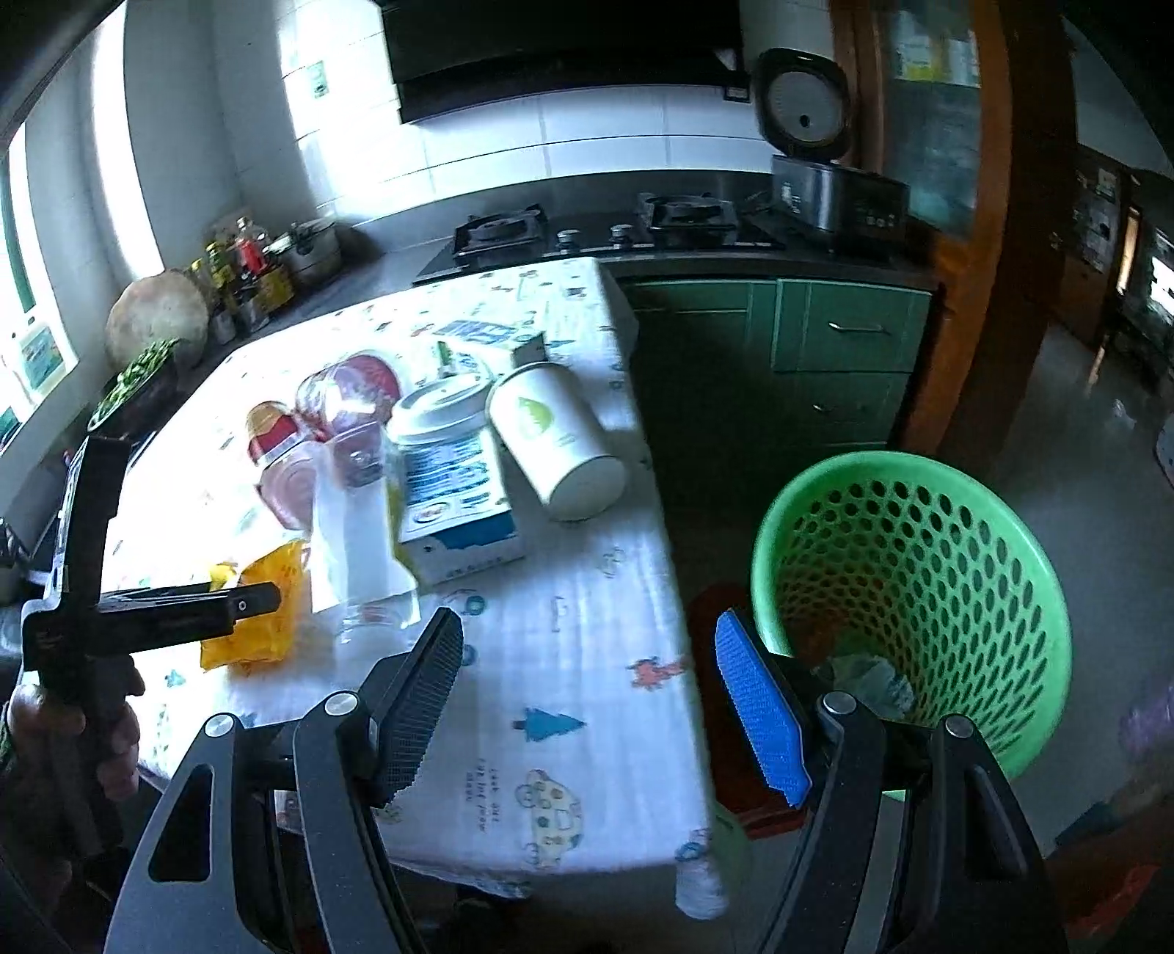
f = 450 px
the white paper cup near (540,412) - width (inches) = 2.1
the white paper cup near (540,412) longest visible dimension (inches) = 4.1
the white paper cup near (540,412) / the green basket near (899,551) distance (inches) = 13.6
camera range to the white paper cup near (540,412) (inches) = 10.3
